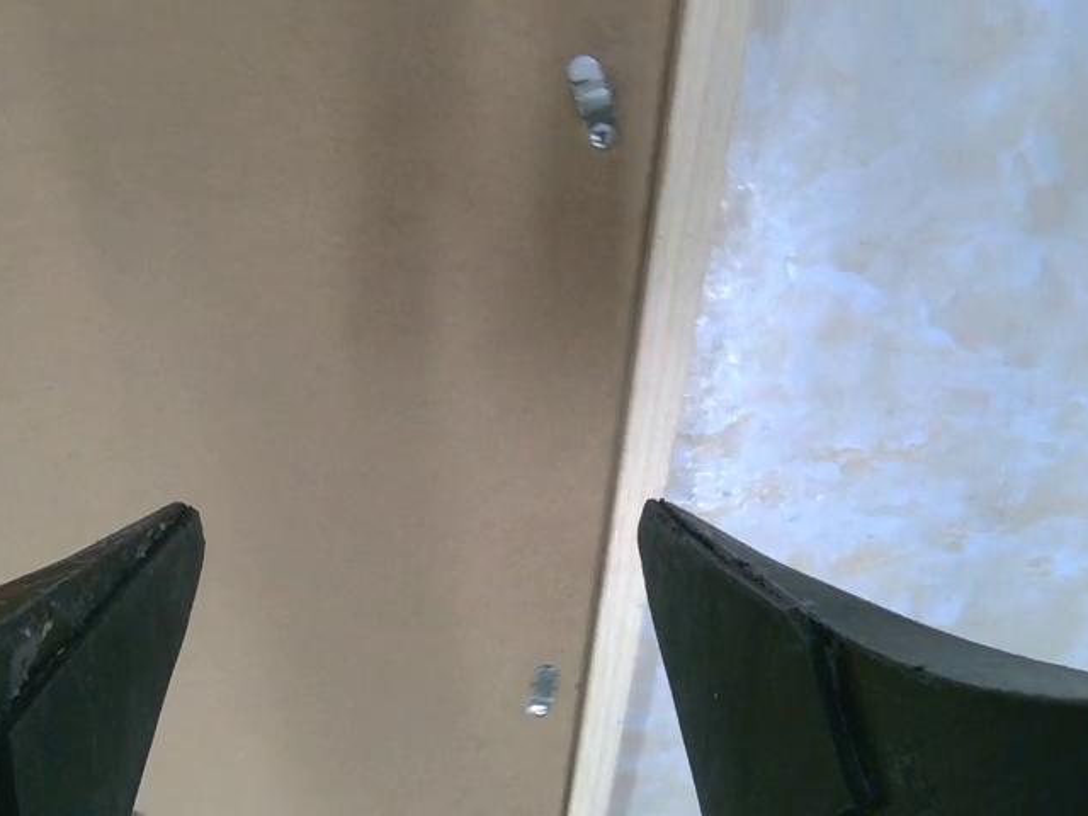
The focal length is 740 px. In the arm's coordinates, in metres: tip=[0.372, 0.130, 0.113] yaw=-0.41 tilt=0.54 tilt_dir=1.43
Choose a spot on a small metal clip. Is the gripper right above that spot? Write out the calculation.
Small metal clip: pixel (585, 72)
Going straight down, the gripper lands at: (471, 379)
Offset right in the picture ≈ 0.029 m
Offset up in the picture ≈ 0.090 m
Picture right, in the arm's axes = (cos(yaw), sin(yaw)) = (cos(-0.41), sin(-0.41)) = (0.917, -0.399)
Picture up, in the arm's axes = (-sin(yaw), cos(yaw)) = (0.399, 0.917)
Move = offset right * picture right + offset up * picture up = 0.029 * (0.917, -0.399) + 0.090 * (0.399, 0.917) = (0.063, 0.071) m
Goal = tip + move = (0.372, 0.130) + (0.063, 0.071) = (0.435, 0.201) m
Distance to move = sqrt(0.063^2 + 0.071^2) = 0.095 m
Lined up (within 0.02 m)? 0.095 >= 0.02, so no
